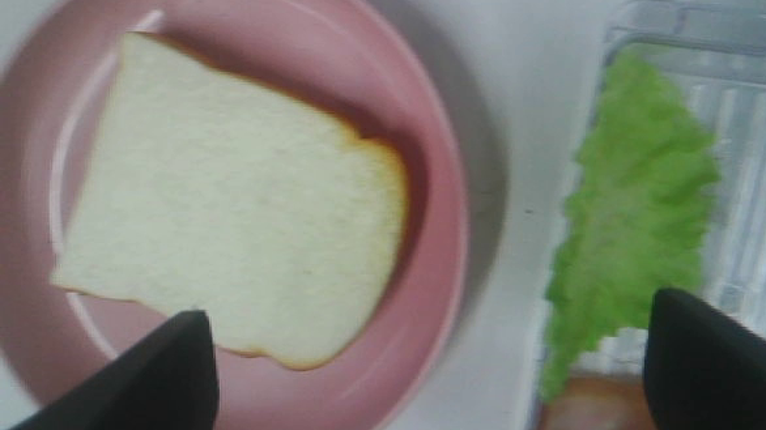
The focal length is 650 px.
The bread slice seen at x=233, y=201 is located 0.145m from the end effector's fingertips.
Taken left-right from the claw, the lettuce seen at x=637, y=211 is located 0.082m right.
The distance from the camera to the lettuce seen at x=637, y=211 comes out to 0.239m.
